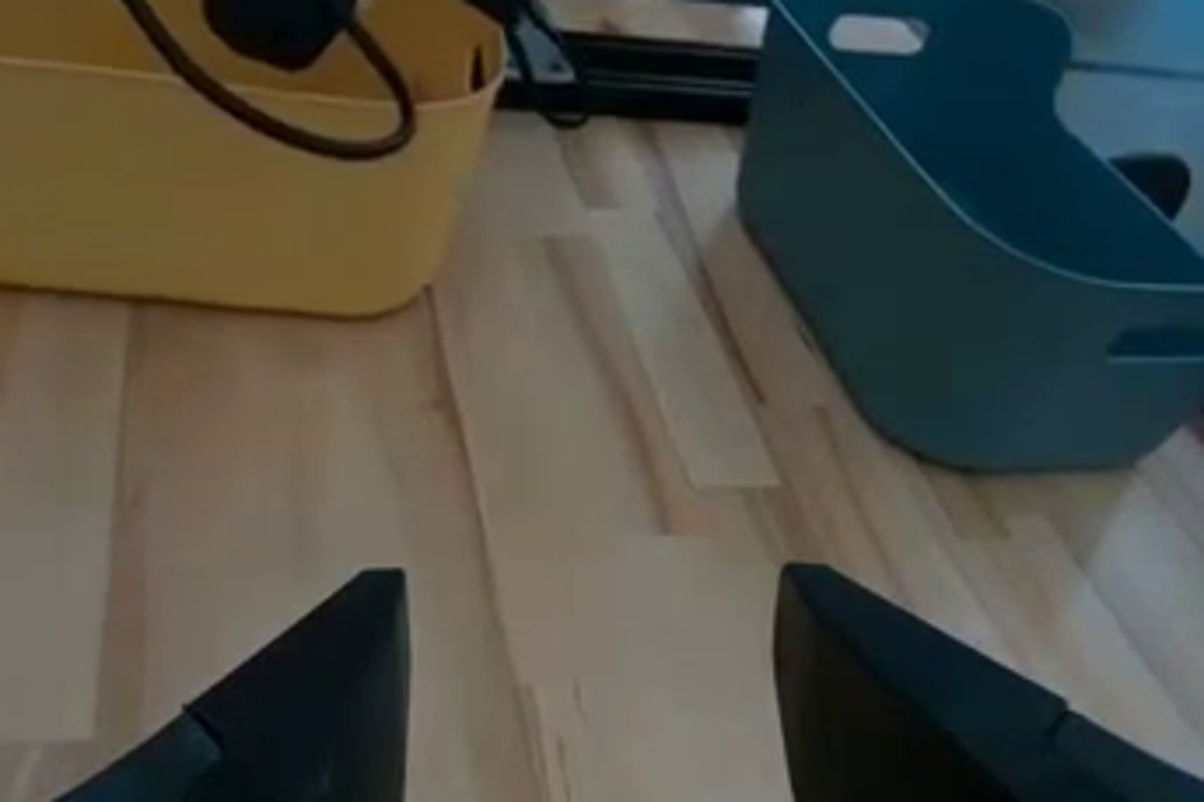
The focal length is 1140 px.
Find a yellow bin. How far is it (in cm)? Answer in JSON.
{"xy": [64, 176], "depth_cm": 45.6}
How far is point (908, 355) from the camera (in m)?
0.486
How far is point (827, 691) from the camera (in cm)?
8.8
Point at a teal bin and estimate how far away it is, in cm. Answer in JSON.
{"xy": [1027, 323], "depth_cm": 43.7}
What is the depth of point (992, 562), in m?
0.470
